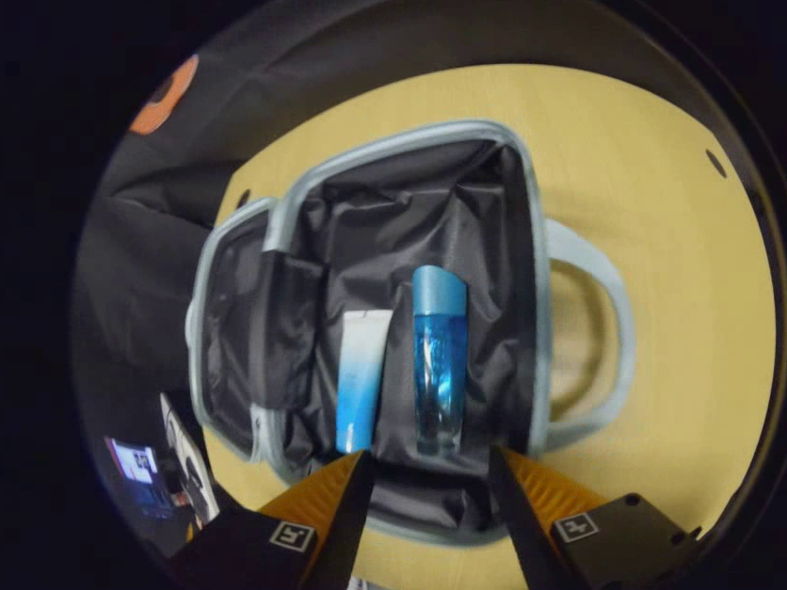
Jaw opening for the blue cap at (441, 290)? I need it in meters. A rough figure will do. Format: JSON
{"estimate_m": 0.04}
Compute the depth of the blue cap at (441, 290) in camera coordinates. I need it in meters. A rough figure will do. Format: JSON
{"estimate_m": 0.20}
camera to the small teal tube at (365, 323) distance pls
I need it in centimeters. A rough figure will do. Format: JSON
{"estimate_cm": 25}
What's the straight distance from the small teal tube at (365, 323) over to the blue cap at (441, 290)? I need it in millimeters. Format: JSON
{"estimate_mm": 81}
